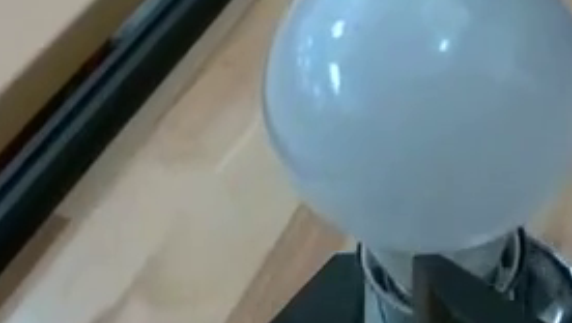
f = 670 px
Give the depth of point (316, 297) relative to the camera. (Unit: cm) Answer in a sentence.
Point (316, 297) has a depth from the camera of 8.6 centimetres.
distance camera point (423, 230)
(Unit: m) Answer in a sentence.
Point (423, 230) sits 0.107 metres from the camera.
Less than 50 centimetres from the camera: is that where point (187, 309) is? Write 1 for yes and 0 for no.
1
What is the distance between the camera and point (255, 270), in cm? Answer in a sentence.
Measured from the camera, point (255, 270) is 25.9 centimetres away.
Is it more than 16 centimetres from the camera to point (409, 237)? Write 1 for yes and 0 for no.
0
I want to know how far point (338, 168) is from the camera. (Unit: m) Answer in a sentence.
The z-distance from the camera to point (338, 168) is 0.104 metres.
